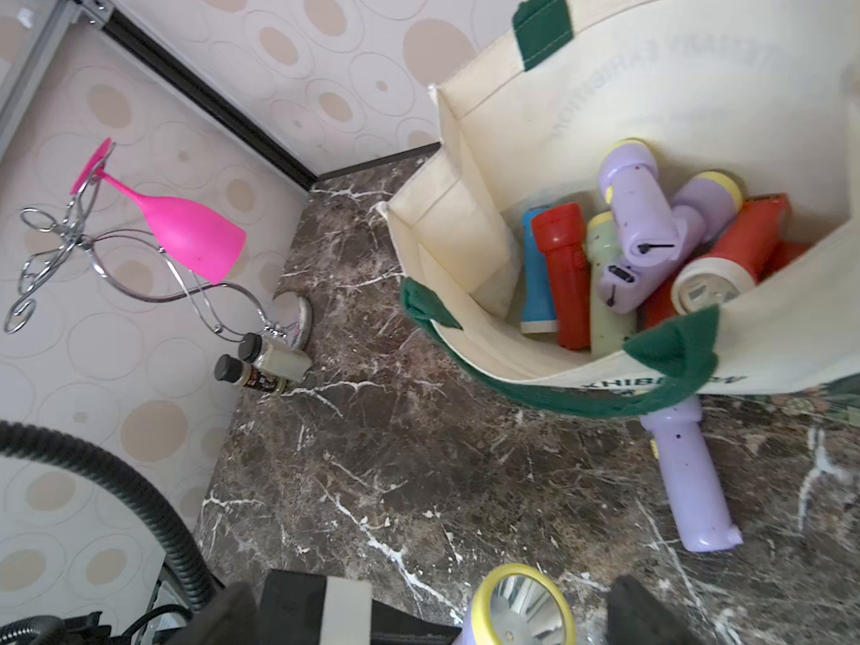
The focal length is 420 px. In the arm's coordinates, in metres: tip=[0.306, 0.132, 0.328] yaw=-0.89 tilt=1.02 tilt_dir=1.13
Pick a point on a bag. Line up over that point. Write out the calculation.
Bag: at (824, 96)
Where the gripper would land: (666, 574)
Gap right in the image ≈ 0.152 m
Gap up in the image ≈ 0.242 m
Image right, in the arm's axes = (cos(yaw), sin(yaw)) = (cos(-0.89), sin(-0.89)) = (0.629, -0.777)
Image up, in the arm's axes = (-sin(yaw), cos(yaw)) = (0.777, 0.629)
Move = gap right × image right + gap up × image up = 0.152 × (0.629, -0.777) + 0.242 × (0.777, 0.629) = (0.284, 0.034) m
Target = tip + move = (0.306, 0.132) + (0.284, 0.034) = (0.590, 0.166) m
Length of the move = √(0.284² + 0.034²) = 0.286 m
Lined up before the move (within 0.02 m)? 0.286 ≥ 0.02, so no
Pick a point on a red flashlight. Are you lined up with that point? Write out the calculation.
Red flashlight: at (559, 225)
Where the gripper would land: (666, 574)
Gap right in the image ≈ -0.017 m
Gap up in the image ≈ 0.261 m
Image right, in the arm's axes = (cos(yaw), sin(yaw)) = (cos(-0.89), sin(-0.89)) = (0.629, -0.777)
Image up, in the arm's axes = (-sin(yaw), cos(yaw)) = (0.777, 0.629)
Move = gap right × image right + gap up × image up = -0.017 × (0.629, -0.777) + 0.261 × (0.777, 0.629) = (0.192, 0.177) m
Target = tip + move = (0.306, 0.132) + (0.192, 0.177) = (0.498, 0.309) m
Length of the move = √(0.192² + 0.177²) = 0.261 m
Lined up (within 0.02 m)? 0.261 ≥ 0.02, so no
